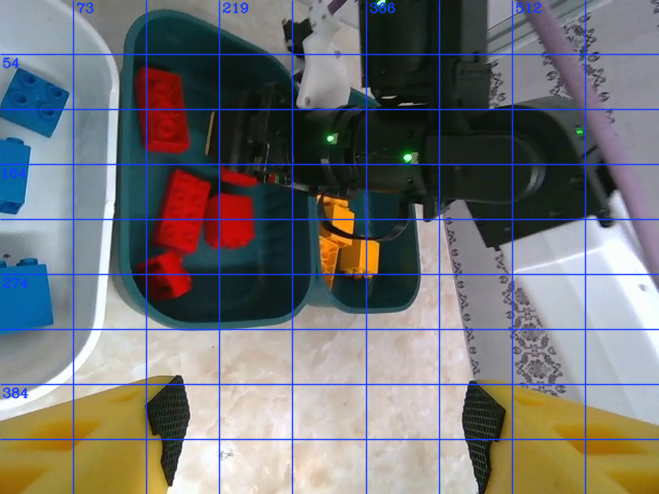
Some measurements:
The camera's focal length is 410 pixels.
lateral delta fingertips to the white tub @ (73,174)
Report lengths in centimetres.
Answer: Left 18.3 cm.
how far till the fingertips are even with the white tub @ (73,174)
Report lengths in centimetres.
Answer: Around 21.5 cm.
